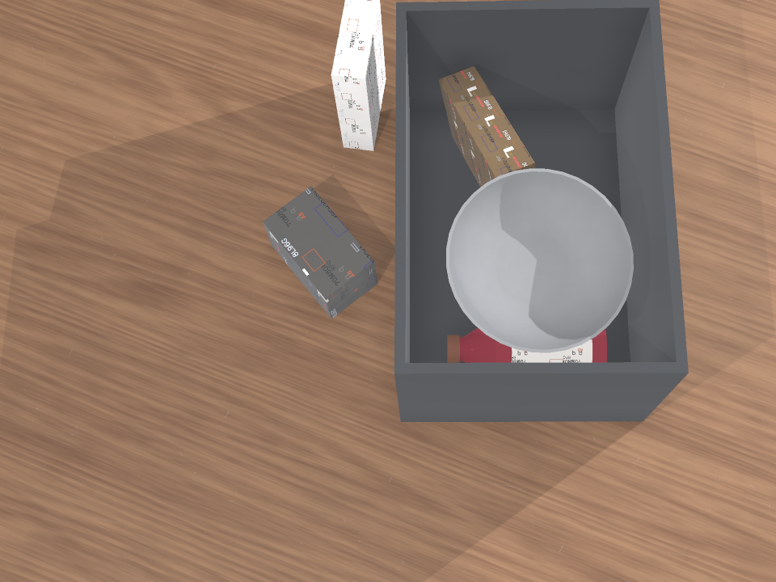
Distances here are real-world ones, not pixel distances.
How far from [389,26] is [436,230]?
0.27 meters

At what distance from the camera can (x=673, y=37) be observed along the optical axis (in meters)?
1.33

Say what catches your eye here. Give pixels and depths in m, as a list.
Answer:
- box (321, 251): 1.178 m

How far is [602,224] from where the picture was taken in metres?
1.07

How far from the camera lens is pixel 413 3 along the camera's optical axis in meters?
1.10

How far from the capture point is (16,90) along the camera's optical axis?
1.34 m

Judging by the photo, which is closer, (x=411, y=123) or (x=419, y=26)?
(x=419, y=26)

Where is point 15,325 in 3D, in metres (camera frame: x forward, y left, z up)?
(1.247, 0.419, -0.039)

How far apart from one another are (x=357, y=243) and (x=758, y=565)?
1.744 feet

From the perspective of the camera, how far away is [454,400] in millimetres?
1093

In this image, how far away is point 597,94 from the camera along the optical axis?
126.4cm

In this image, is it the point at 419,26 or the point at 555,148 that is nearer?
the point at 419,26

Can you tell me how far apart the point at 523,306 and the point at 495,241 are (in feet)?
0.23

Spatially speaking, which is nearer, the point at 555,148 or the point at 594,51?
the point at 594,51

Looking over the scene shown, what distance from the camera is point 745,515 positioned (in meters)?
1.15

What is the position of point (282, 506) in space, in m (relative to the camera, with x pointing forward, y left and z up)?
(1.174, 0.112, -0.228)

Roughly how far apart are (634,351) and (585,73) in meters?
0.31

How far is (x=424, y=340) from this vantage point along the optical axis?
1221 mm
